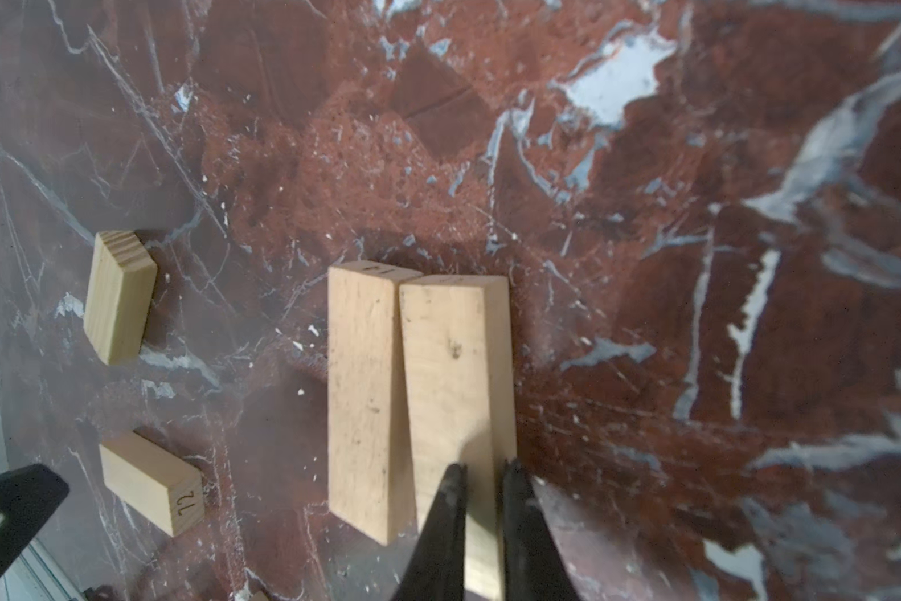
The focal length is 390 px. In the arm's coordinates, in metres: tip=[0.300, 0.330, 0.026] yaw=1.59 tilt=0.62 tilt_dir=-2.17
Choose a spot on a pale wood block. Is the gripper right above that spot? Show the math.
Pale wood block: pixel (151, 483)
Where the gripper would land: (475, 481)
Gap right in the picture ≈ -0.180 m
Gap up in the picture ≈ -0.062 m
Picture right, in the arm's axes = (cos(yaw), sin(yaw)) = (cos(1.59), sin(1.59)) = (-0.019, 1.000)
Picture up, in the arm's axes = (-sin(yaw), cos(yaw)) = (-1.000, -0.019)
Move = gap right · picture right + gap up · picture up = -0.180 · (-0.019, 1.000) + (-0.062) · (-1.000, -0.019) = (0.065, -0.179) m
Goal = tip + move = (0.300, 0.330) + (0.065, -0.179) = (0.365, 0.151) m
Length of the move = √(0.065² + (-0.179)²) = 0.190 m
Lined up (within 0.02 m)? 0.190 ≥ 0.02, so no
